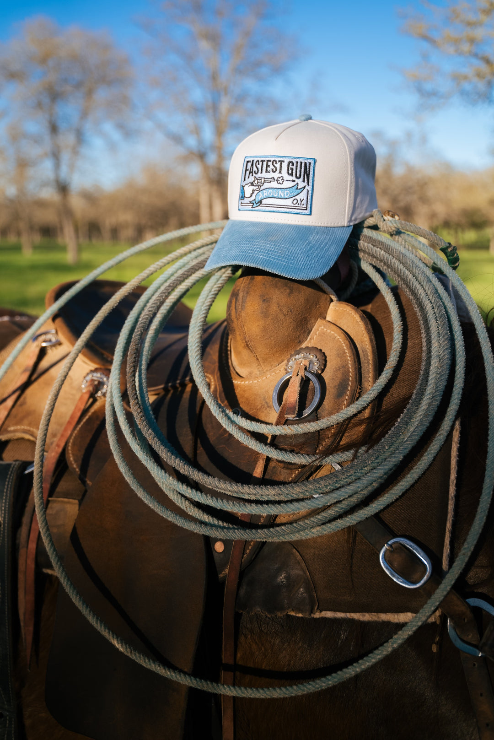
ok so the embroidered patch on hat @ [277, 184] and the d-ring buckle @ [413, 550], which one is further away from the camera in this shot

The embroidered patch on hat

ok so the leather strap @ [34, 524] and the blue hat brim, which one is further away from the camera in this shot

The leather strap

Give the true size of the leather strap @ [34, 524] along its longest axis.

About 43.4 centimetres

